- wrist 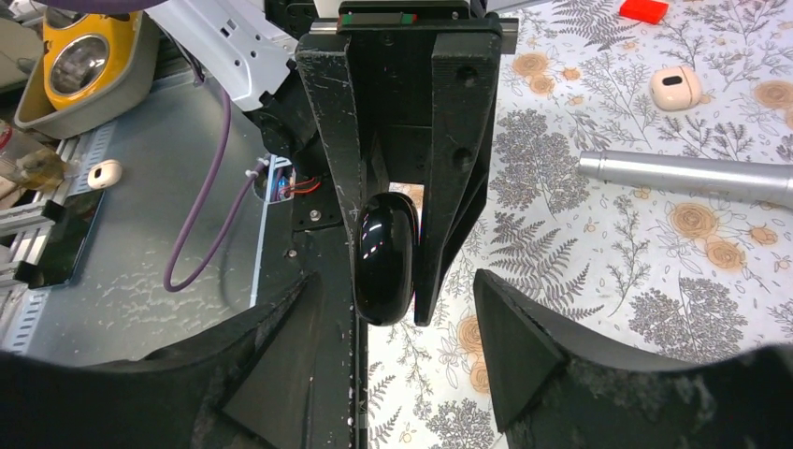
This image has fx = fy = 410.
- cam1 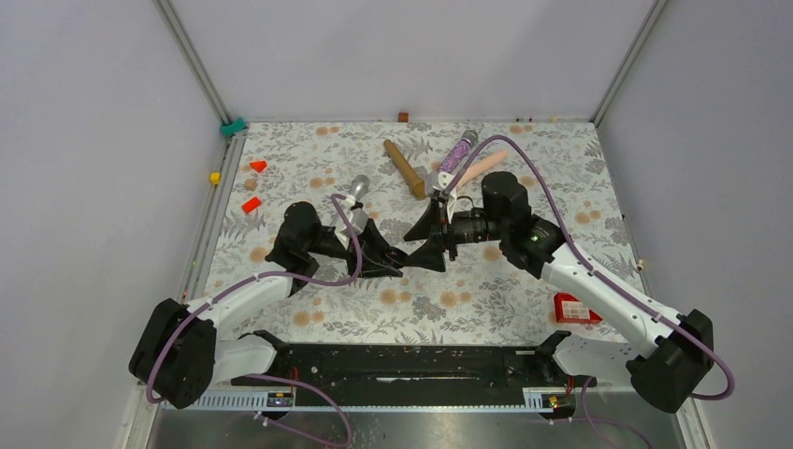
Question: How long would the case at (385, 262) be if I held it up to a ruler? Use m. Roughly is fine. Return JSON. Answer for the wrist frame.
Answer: {"result_m": 0.05}

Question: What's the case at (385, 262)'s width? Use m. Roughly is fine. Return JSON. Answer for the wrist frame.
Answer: {"result_m": 0.02}

